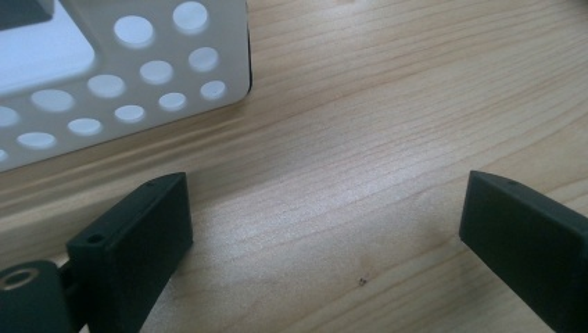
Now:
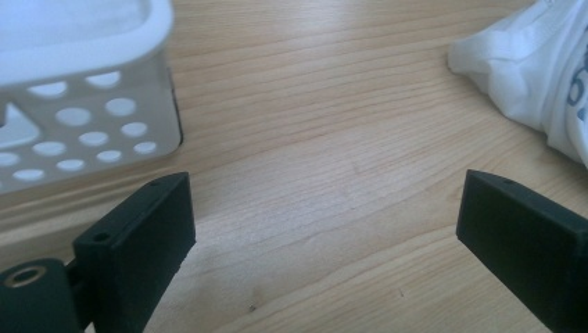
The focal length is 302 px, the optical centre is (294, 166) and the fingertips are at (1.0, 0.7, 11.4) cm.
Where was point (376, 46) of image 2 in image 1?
out of view
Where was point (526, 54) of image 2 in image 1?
out of view
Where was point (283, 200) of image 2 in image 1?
[380, 150]
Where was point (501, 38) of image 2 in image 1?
out of view
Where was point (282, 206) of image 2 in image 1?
[380, 157]
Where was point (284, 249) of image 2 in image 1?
[391, 208]
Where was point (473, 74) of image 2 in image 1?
out of view
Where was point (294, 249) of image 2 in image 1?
[403, 207]
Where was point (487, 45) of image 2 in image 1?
out of view
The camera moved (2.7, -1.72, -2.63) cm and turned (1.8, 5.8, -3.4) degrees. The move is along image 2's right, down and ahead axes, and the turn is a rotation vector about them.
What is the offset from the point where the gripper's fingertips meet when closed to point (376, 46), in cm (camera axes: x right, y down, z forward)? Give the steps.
Same point in image 1: out of view, so can't triangulate
Depth ≈ 20.8 cm
Right of the camera = (x - centre x) × depth / focal length = (376 - 294) × 20.8 / 302 = 5.6 cm
Down from the camera = (y - centre y) × depth / focal length = (46 - 166) × 20.8 / 302 = -8.3 cm
Offset = (right, down, depth) - fingertips = (5.6, -8.3, 20.8) - (1.0, 0.7, 11.4) = (4.6, -9.0, 9.4) cm
Between the fingers? no
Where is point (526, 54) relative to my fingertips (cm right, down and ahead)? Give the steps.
Same point in image 1: out of view, so can't triangulate
Depth ≈ 18.3 cm
Right of the camera ≈ 14.2 cm
Down from the camera ≈ -6.9 cm
Offset = (right, down, depth) - fingertips = (14.2, -6.9, 18.3) - (1.0, 0.7, 11.4) = (13.2, -7.6, 6.9) cm
Between the fingers? no
